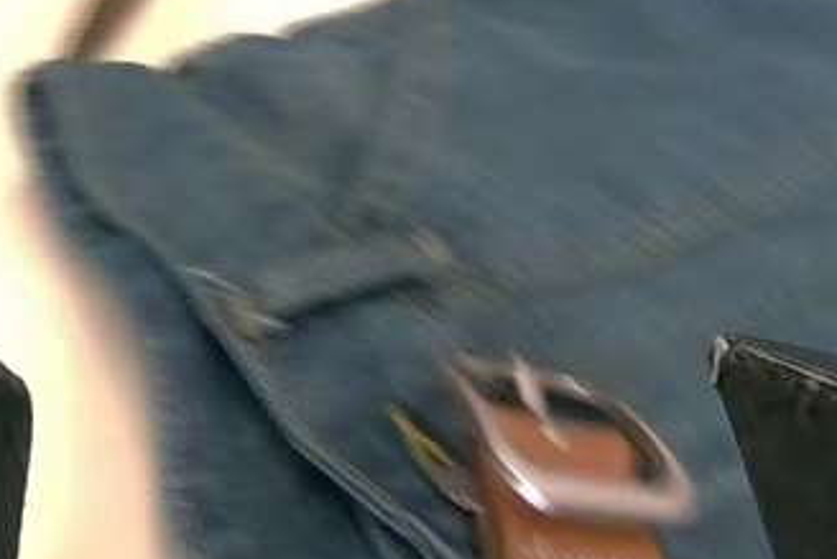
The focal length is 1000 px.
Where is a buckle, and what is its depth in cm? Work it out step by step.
Position in the image: (526, 412)
Edge pixels: (457, 394), (695, 513)
Apparent size = sqrt((695 - 457)**2 + (513 - 394)**2) = 266 px
Real size ~ 4.2 cm
Distance = focal length * real size / apparent size = 1000 * 4.2 / 266 = 15.8 cm
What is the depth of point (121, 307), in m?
0.224
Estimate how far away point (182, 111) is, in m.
0.260
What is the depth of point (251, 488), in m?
0.182
